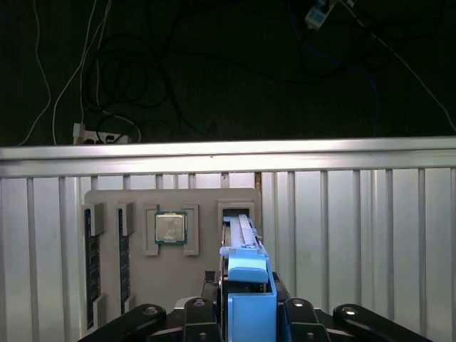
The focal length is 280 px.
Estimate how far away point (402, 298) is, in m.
0.34
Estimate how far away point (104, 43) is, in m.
1.18
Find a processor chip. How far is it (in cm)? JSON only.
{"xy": [169, 224], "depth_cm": 32.1}
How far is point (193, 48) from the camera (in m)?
1.17
